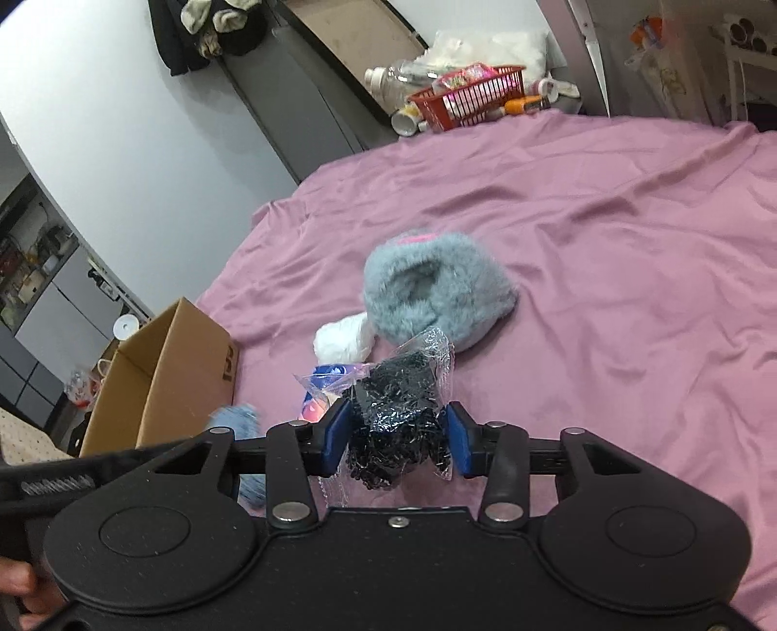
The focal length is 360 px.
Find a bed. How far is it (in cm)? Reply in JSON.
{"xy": [607, 253], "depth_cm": 23.2}
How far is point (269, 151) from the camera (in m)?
1.518
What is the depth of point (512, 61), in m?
0.632
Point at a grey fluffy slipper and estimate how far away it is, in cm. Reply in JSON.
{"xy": [437, 297], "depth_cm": 21.6}
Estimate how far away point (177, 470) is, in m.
0.071
